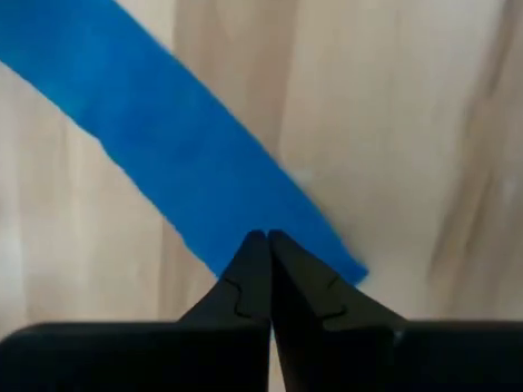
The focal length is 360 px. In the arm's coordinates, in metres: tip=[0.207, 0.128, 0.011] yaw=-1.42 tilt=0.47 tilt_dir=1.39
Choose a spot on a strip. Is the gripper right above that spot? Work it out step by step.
Strip: pixel (61, 35)
Spot straight below the gripper: (285, 232)
Gap right in the picture: about -0.097 m
Gap up in the picture: about 0.071 m
Picture right, in the arm's axes = (cos(yaw), sin(yaw)) = (cos(-1.42), sin(-1.42)) = (0.150, -0.989)
Picture up, in the arm's axes = (-sin(yaw), cos(yaw)) = (0.989, 0.150)
Move = gap right * picture right + gap up * picture up = -0.097 * (0.150, -0.989) + 0.071 * (0.989, 0.150) = (0.056, 0.107) m
Goal = tip + move = (0.207, 0.128) + (0.056, 0.107) = (0.263, 0.235) m
Length of the move = sqrt(0.056^2 + 0.107^2) = 0.121 m
Lined up (within 0.02 m)? 0.121 >= 0.02, so no
